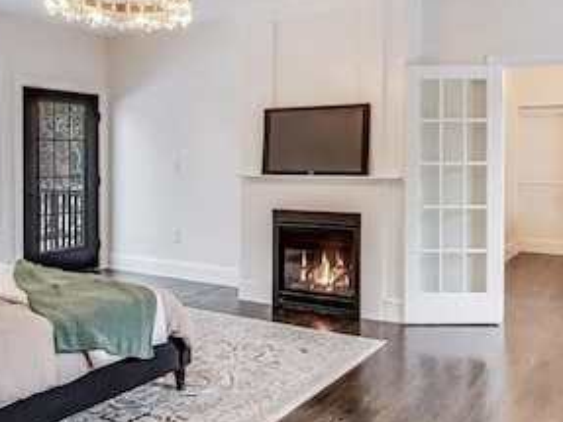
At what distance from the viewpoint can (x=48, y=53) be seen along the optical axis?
256 inches

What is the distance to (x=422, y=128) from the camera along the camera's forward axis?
15.3ft

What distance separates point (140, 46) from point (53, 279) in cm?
402

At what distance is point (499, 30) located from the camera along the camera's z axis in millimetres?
4505

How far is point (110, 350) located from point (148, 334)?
232mm

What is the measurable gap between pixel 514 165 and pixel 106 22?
5.90 m

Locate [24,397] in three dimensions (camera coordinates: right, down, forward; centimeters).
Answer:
(-102, 74, 257)

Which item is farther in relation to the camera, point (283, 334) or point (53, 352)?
point (283, 334)

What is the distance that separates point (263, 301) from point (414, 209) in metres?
1.69

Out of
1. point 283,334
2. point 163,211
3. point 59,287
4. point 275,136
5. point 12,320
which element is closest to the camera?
point 12,320

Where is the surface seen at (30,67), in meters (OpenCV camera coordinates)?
(-2.61, -1.54, 6.37)

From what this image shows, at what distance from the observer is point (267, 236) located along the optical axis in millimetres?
5455

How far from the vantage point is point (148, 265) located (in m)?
6.86

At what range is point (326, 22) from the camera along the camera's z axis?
16.4ft

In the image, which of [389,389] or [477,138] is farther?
[477,138]

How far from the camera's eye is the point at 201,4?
5434mm

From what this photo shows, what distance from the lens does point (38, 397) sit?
2.70 m

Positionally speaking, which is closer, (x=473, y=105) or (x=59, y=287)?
(x=59, y=287)

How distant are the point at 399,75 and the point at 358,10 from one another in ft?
2.25

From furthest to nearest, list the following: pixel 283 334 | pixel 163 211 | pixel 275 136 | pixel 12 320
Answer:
pixel 163 211 > pixel 275 136 > pixel 283 334 > pixel 12 320

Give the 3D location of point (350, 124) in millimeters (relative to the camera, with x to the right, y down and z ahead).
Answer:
(596, -739, 4847)

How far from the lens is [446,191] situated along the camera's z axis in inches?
185

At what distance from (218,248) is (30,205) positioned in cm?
205
